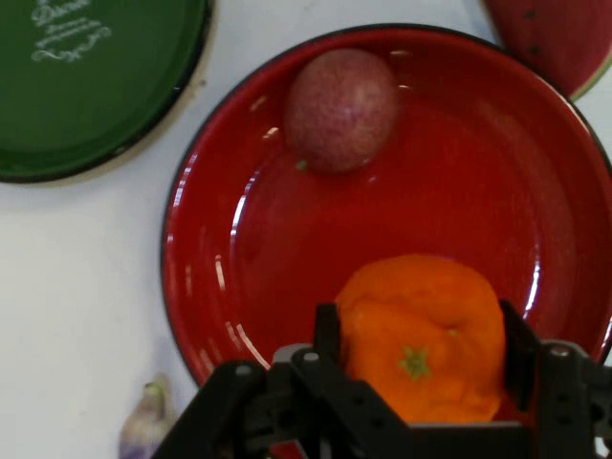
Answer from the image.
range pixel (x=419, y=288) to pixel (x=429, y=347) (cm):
1.9
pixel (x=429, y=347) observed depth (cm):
15.7
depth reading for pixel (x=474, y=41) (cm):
30.8
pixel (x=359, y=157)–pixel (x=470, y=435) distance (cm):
21.5
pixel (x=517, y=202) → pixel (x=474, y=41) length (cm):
9.3
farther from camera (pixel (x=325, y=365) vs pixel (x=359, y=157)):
pixel (x=359, y=157)
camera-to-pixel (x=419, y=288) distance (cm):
16.9
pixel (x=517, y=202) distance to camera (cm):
33.2
